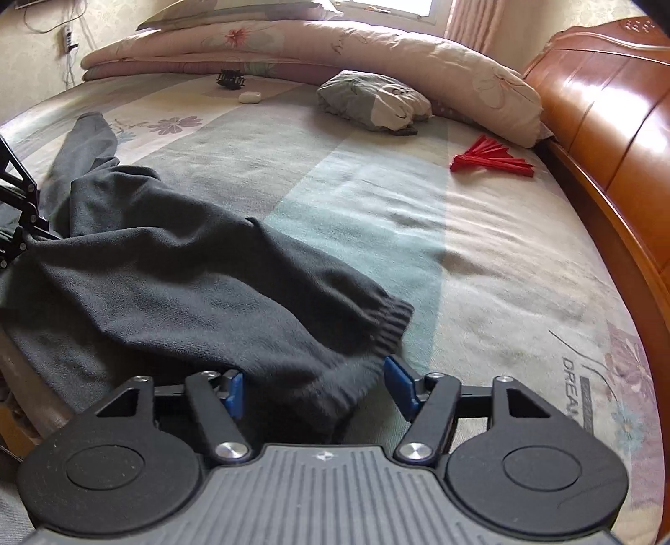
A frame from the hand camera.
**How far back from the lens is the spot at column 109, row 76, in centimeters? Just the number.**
89.8

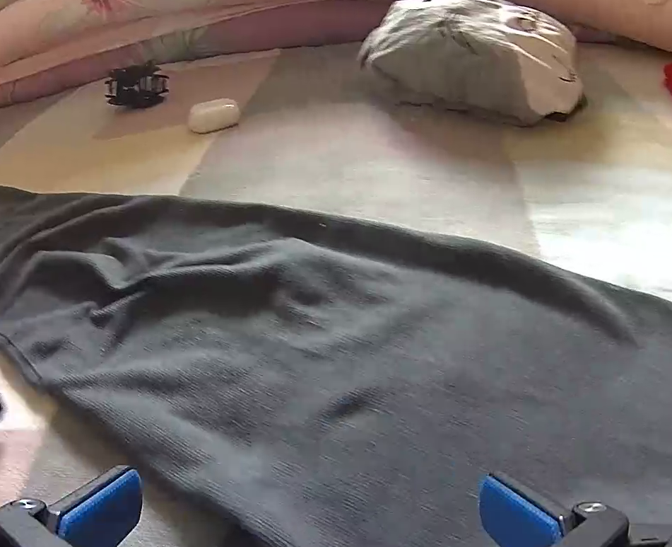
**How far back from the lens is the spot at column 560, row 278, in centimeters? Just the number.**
24.6

